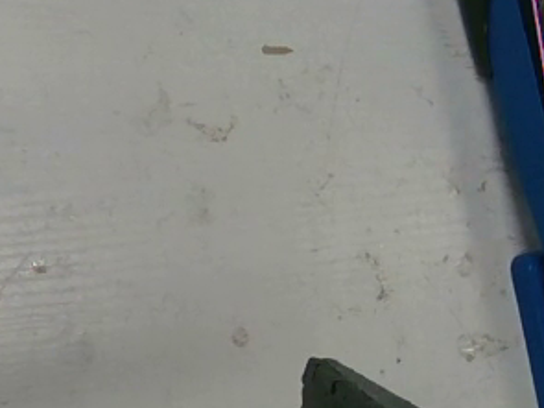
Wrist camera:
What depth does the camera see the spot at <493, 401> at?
The spot at <493, 401> is at a depth of 33.3 cm.
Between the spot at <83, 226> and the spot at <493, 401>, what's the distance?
As the crow flies, the spot at <83, 226> to the spot at <493, 401> is 17.6 cm.
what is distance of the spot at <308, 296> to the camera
The z-distance from the camera to the spot at <308, 296> is 30.7 cm.
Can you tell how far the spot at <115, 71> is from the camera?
The depth of the spot at <115, 71> is 29.0 cm.
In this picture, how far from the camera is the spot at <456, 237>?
Relative to the camera, the spot at <456, 237> sits at a depth of 33.9 cm.
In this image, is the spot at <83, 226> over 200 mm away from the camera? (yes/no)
Yes
